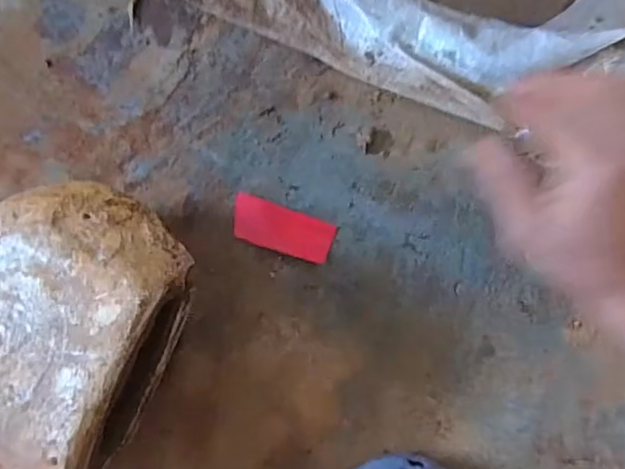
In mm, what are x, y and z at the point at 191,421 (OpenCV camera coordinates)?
(-123, 188, 520)

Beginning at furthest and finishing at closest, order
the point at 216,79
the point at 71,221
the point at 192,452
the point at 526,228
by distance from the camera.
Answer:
the point at 216,79 → the point at 192,452 → the point at 71,221 → the point at 526,228

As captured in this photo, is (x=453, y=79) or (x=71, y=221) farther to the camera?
(x=453, y=79)

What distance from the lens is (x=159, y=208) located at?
546mm

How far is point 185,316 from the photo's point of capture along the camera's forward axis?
0.52 m

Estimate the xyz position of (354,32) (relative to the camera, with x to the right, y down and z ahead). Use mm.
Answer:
(44, -220, 570)

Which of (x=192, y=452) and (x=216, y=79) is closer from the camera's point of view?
(x=192, y=452)

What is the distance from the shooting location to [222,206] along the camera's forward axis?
1.802 ft

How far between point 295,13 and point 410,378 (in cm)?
40.6

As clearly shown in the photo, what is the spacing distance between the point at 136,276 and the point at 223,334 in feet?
0.48

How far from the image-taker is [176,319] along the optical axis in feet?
1.65

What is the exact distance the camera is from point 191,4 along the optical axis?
574 mm

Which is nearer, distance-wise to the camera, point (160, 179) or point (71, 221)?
point (71, 221)

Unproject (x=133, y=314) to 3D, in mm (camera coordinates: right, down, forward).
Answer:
(-144, 63, 410)

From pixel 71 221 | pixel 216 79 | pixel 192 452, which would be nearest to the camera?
pixel 71 221

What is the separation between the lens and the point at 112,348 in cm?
40.3

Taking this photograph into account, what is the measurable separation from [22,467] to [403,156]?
1.480ft

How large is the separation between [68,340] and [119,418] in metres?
0.09

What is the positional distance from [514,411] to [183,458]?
33.1 centimetres

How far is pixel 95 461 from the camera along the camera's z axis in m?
0.43

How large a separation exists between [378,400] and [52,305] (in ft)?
1.05

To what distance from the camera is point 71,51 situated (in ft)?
1.87

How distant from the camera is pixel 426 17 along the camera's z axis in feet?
1.80
